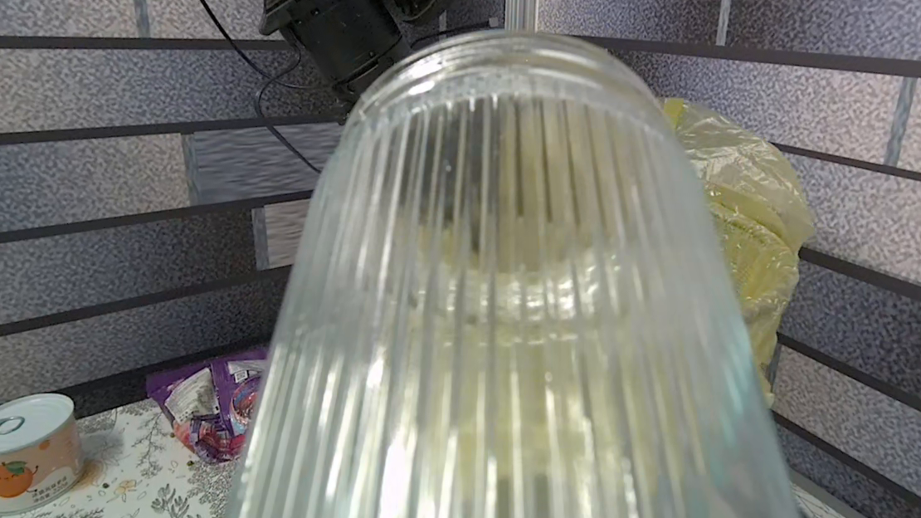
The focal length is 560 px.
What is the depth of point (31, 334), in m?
0.586
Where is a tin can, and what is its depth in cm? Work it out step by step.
Position in the image: (25, 449)
Edges: (11, 401), (42, 504)
Apparent size = sqrt((42 - 11)^2 + (504 - 401)^2) = 108 px
True size: about 9.2 cm
Distance from the camera = focal length * true size / apparent size = 560 * 9.2 / 108 = 47.7 cm
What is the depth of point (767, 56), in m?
0.570
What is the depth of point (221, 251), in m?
0.677
